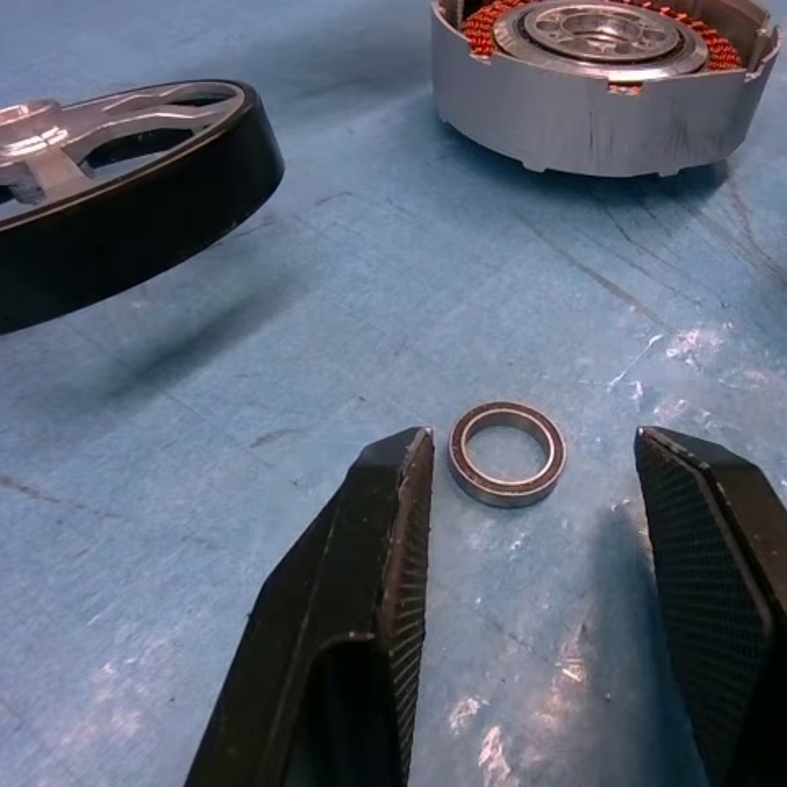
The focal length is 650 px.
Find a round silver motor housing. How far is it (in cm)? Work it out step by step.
Location: (586, 122)
Opposite edges: (435, 88), (763, 88)
Span in the image = 763 − 435 = 328 px
Physical span ≈ 8.5 cm
Depth = focal length × physical span / span in the image = 650 × 8.5 / 328 = 16.8 cm
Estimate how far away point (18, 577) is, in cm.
9.5
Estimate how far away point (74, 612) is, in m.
0.093
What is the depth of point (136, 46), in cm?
21.9
